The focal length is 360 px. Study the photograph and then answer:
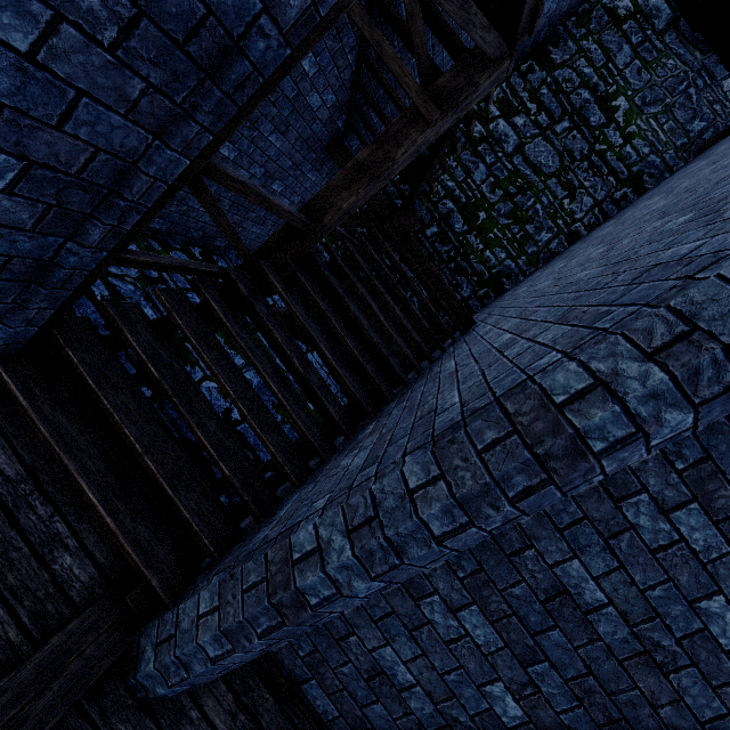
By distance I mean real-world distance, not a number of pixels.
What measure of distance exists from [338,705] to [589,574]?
87.3 inches

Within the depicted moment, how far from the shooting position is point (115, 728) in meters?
2.03

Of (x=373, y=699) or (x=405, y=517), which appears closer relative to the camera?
(x=405, y=517)

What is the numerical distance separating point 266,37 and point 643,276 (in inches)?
88.3

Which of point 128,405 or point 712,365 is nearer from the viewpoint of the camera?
point 712,365

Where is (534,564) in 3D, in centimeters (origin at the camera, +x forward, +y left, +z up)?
(239, -111, -130)

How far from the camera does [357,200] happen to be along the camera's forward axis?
4.06 m

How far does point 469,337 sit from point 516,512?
12.1 ft

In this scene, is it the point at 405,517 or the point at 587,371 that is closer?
the point at 587,371

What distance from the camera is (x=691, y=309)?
54.7 inches

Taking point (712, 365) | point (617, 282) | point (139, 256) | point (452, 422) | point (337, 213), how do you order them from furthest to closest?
point (337, 213), point (139, 256), point (617, 282), point (452, 422), point (712, 365)

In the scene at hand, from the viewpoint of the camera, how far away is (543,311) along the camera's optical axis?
10.0ft

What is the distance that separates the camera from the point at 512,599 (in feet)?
8.07

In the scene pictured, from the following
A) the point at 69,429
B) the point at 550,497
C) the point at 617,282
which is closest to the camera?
the point at 550,497

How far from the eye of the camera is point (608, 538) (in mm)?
2266

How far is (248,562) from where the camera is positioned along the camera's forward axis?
2.12 m

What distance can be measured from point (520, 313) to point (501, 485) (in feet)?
9.14

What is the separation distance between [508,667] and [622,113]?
10283mm

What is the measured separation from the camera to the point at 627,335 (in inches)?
58.1

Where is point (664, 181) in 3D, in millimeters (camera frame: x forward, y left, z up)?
(7117, -5838, 3570)

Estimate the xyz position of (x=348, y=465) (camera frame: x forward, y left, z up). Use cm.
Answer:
(263, 12, -73)

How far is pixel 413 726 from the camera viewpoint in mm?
2777

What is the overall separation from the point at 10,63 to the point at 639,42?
11031 millimetres
